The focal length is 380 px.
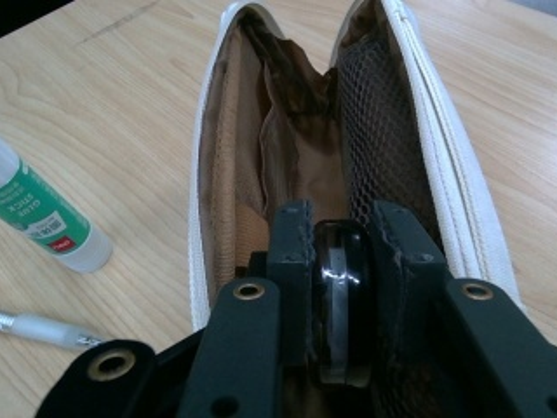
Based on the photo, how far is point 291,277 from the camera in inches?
2.94

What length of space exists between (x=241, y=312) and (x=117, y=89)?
305 mm

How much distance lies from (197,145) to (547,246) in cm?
20.0

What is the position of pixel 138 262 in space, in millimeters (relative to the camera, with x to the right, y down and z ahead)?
(-82, 31, 231)

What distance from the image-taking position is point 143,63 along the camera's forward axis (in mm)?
334

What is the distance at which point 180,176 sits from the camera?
0.262m

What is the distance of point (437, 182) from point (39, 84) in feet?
1.151

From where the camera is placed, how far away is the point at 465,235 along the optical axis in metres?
0.091

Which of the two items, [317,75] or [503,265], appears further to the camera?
[317,75]

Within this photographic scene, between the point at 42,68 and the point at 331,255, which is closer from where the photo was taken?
the point at 331,255

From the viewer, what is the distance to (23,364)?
206 mm

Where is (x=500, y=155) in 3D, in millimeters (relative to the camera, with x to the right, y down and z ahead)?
(147, -35, 239)

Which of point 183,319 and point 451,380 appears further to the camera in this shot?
point 183,319

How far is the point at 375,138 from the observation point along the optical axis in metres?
0.155

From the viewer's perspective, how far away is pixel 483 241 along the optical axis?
0.094 meters

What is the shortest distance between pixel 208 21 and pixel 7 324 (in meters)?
0.288

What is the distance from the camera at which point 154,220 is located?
0.245m

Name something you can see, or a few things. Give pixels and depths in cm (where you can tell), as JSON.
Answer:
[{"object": "glue stick", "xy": [23, 209], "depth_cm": 17.7}, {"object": "mesh pocket", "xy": [380, 131]}, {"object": "silver pen", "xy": [23, 326], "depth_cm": 20.8}]
